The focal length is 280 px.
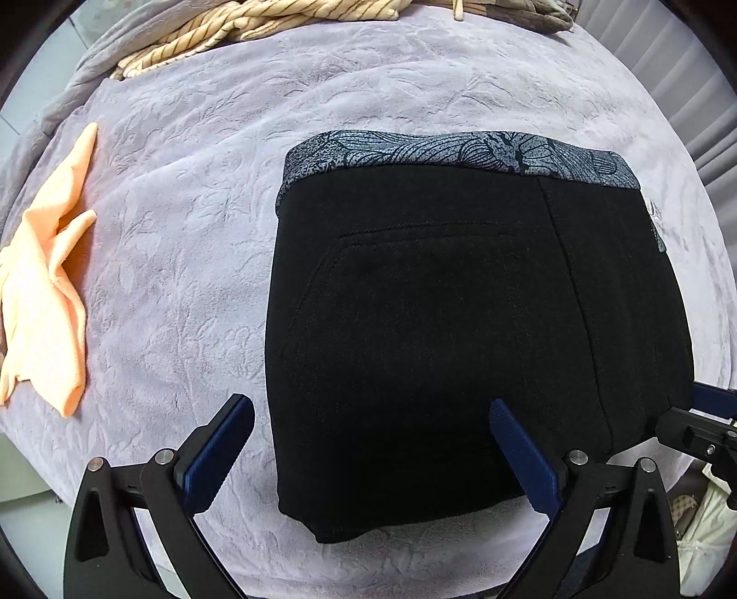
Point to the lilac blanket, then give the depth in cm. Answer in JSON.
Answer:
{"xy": [184, 257], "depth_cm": 16.7}

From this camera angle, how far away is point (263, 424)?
0.480ft

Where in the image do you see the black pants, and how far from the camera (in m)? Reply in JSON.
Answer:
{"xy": [438, 332], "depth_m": 0.110}

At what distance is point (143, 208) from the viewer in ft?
0.564

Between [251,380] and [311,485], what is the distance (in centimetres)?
7.4

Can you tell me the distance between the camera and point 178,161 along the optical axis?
0.186 metres

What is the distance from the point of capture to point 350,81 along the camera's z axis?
19.7cm

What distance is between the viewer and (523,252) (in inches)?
4.50

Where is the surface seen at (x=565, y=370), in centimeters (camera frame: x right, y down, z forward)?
(8.8, 2.6, 10.5)

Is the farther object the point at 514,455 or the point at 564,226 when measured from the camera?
the point at 564,226

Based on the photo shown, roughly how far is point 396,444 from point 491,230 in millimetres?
100

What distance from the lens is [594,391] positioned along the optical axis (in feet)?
0.334

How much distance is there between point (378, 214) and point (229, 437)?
4.23 inches

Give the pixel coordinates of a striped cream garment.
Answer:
(221, 27)

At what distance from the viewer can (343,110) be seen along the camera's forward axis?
194mm

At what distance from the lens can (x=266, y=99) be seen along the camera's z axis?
19.8 cm

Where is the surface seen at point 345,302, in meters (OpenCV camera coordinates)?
(-0.010, -0.004, 0.113)

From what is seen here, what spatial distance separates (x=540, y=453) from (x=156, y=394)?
0.211 metres

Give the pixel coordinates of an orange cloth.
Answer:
(46, 295)
